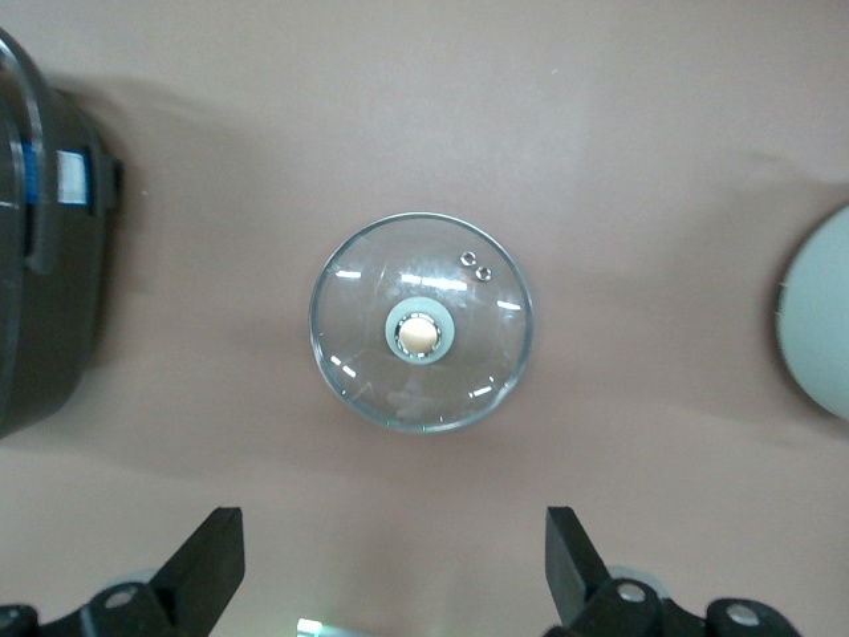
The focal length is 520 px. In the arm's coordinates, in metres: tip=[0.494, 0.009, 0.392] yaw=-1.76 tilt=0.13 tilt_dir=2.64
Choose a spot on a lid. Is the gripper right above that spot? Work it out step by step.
Lid: pixel (422, 315)
Spot straight below the gripper: (433, 308)
Error right in the picture: about -0.009 m
Error up in the picture: about -0.004 m
Picture right, in the arm's axes = (cos(yaw), sin(yaw)) = (cos(-1.76), sin(-1.76)) = (-0.188, -0.982)
Picture up, in the arm's axes = (-sin(yaw), cos(yaw)) = (0.982, -0.188)
Move = error right * picture right + error up * picture up = -0.009 * (-0.188, -0.982) + (-0.004) * (0.982, -0.188) = (-0.002, 0.010) m
Target = tip + move = (0.494, 0.009) + (-0.002, 0.010) = (0.492, 0.019) m
Length of the move = sqrt((-0.002)^2 + 0.010^2) = 0.010 m
Lined up (within 0.02 m)? 0.010 < 0.02, so yes
